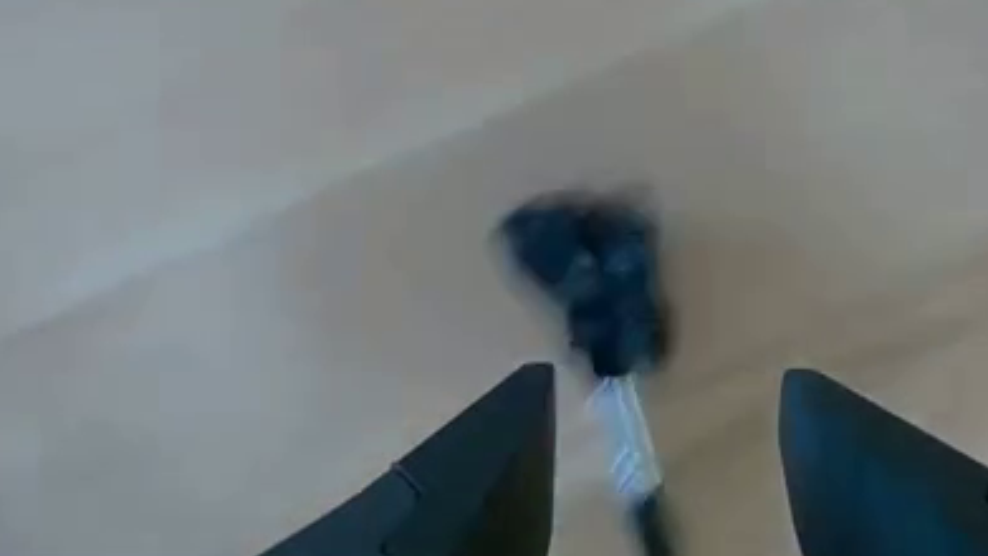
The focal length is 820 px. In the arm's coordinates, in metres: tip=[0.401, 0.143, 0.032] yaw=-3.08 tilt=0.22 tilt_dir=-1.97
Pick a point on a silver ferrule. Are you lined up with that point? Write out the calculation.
Silver ferrule: pixel (635, 466)
Spot straight below the gripper: (666, 375)
Error right in the image: about -0.004 m
Error up in the image: about -0.016 m
Image right, in the arm's axes = (cos(yaw), sin(yaw)) = (cos(-3.08), sin(-3.08)) = (-0.998, -0.062)
Image up, in the arm's axes = (-sin(yaw), cos(yaw)) = (0.062, -0.998)
Move = error right * image right + error up * image up = -0.004 * (-0.998, -0.062) + (-0.016) * (0.062, -0.998) = (0.003, 0.016) m
New position = tip + move = (0.401, 0.143) + (0.003, 0.016) = (0.404, 0.159) m
Length of the move = sqrt(0.003^2 + 0.016^2) = 0.016 m
Lined up (within 0.02 m)? 0.016 < 0.02, so yes
